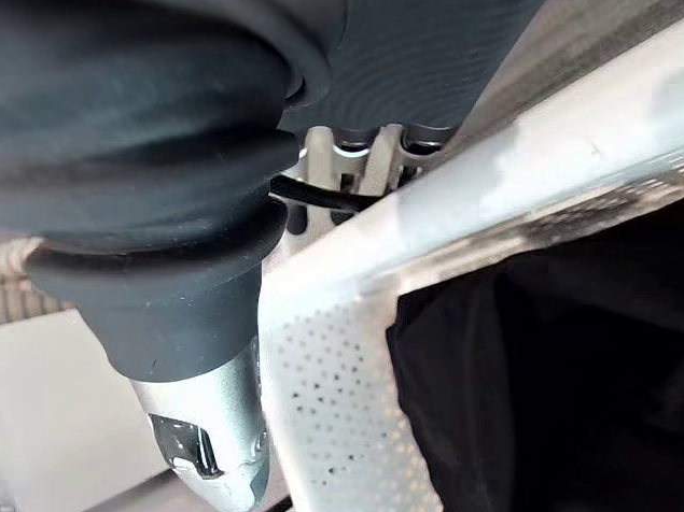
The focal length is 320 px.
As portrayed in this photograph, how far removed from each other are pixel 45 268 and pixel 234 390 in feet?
0.147

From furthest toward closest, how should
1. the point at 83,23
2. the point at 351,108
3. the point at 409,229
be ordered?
the point at 409,229 → the point at 351,108 → the point at 83,23

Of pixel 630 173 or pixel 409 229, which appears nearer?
pixel 630 173

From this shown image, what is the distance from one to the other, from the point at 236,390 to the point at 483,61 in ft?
0.297

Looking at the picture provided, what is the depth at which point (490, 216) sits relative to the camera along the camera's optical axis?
0.116 m

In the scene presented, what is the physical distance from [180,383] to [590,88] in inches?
4.91

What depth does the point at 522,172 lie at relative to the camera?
102 mm

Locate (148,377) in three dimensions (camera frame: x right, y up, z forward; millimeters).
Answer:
(-41, -26, 66)

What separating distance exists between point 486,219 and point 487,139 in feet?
0.090

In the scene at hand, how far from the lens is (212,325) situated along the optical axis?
0.065 metres

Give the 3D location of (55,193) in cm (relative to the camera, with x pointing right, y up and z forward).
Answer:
(-3.5, 0.8, 3.9)

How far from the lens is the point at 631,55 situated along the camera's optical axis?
0.084 metres

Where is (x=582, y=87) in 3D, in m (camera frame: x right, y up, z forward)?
(0.065, 0.045, 0.091)

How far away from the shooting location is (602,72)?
88 millimetres

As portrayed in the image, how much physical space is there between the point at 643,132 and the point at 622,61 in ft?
0.105

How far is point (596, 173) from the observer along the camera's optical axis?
7.7cm

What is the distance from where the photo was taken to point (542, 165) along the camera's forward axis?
98mm

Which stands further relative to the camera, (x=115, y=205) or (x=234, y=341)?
(x=234, y=341)

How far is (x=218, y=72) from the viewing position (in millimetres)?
41

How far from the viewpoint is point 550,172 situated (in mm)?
97

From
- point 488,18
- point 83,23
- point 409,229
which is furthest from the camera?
point 409,229

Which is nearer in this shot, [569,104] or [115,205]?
[115,205]
